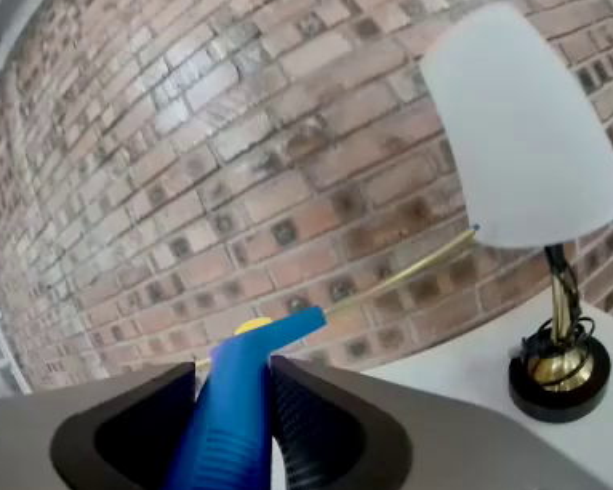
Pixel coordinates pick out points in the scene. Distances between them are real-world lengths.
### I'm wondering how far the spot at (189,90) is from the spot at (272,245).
34.6 cm

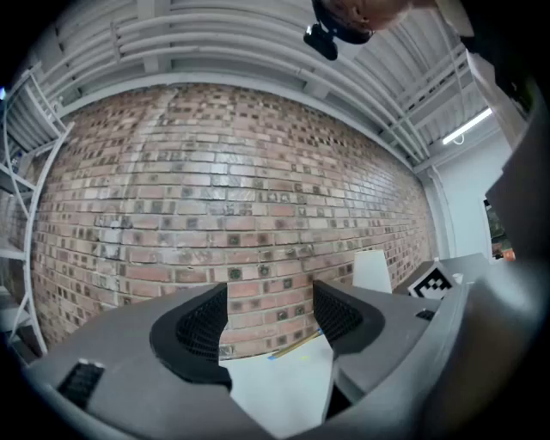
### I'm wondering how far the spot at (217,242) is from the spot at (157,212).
26.5 cm

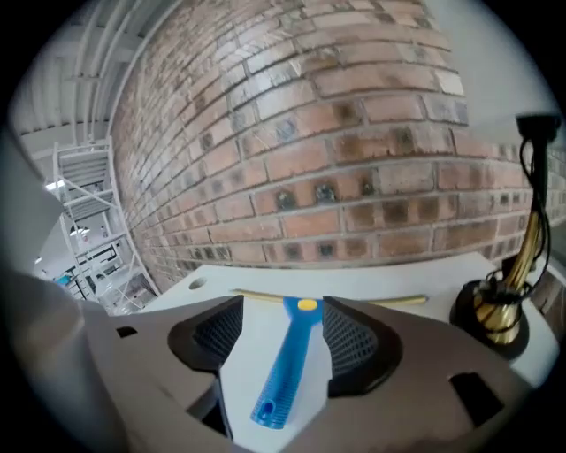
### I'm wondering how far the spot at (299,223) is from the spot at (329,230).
6.3 cm

